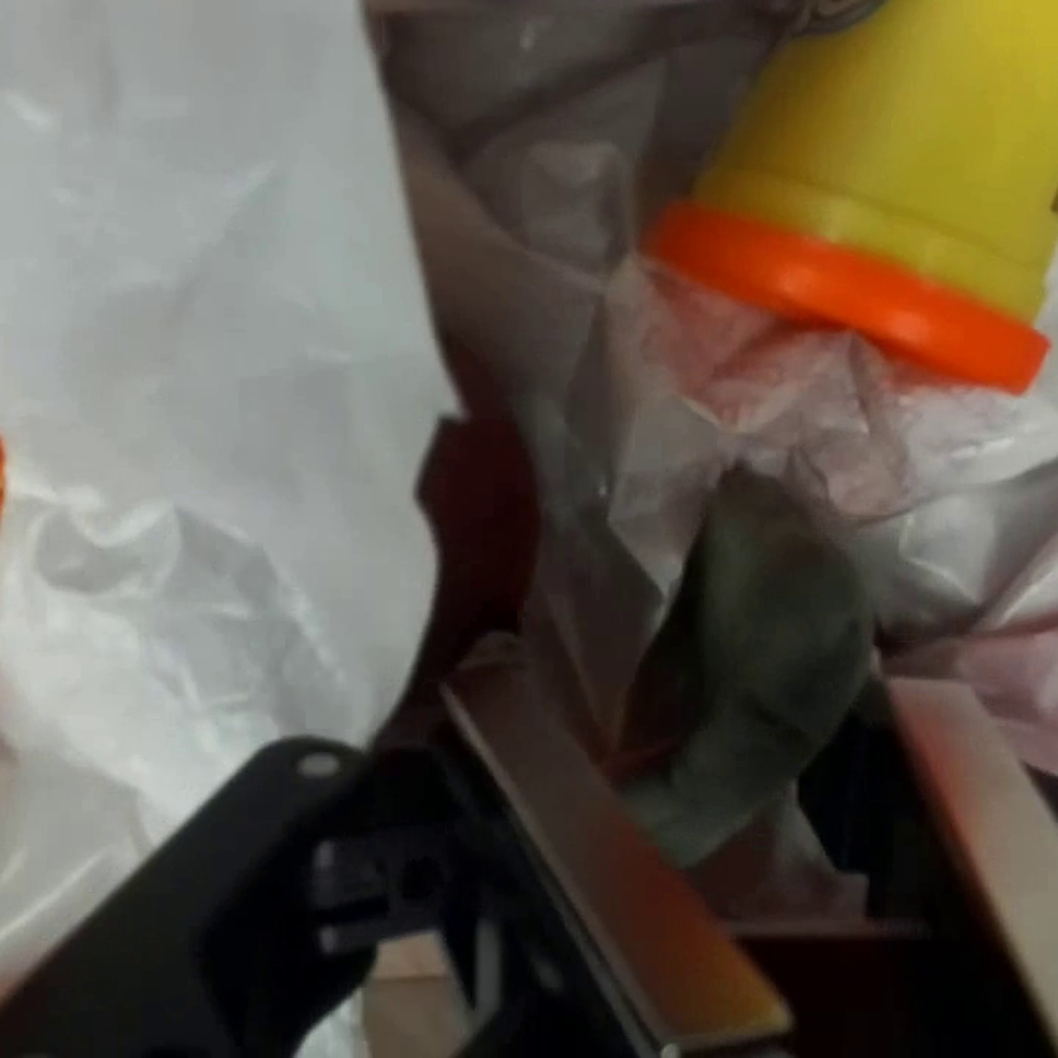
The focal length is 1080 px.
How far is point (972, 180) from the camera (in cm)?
11.9
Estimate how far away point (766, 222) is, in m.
0.123
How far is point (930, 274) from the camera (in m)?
0.119
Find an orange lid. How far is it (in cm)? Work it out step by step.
Location: (770, 266)
Opposite edges: (657, 223), (1040, 362)
Span in pixels = √((1040 − 657)² + (362 − 223)²) = 407 px
Physical span ≈ 4.7 cm
Distance from the camera = focal length × physical span / span in pixels = 1080 × 4.7 / 407 = 12.5 cm
